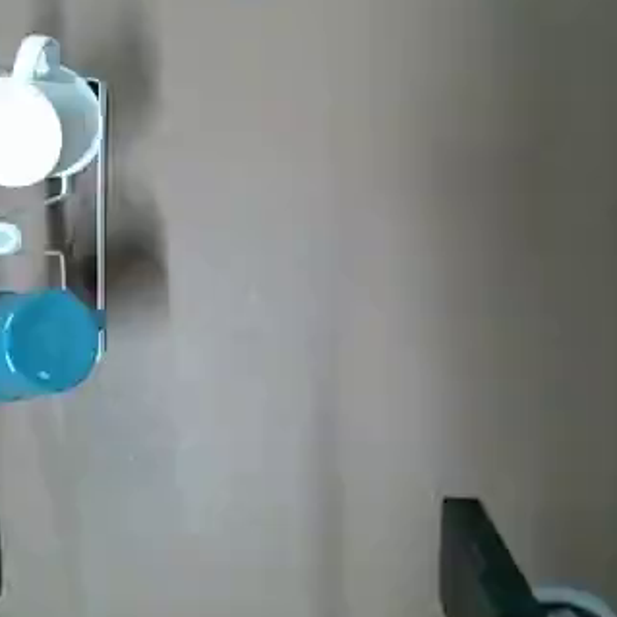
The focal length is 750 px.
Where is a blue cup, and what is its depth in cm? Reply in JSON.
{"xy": [26, 343], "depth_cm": 45.7}
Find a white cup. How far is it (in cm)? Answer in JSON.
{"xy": [26, 124], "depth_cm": 45.2}
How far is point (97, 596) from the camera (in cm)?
64.2
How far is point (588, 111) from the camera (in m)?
0.579
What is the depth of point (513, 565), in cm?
11.2
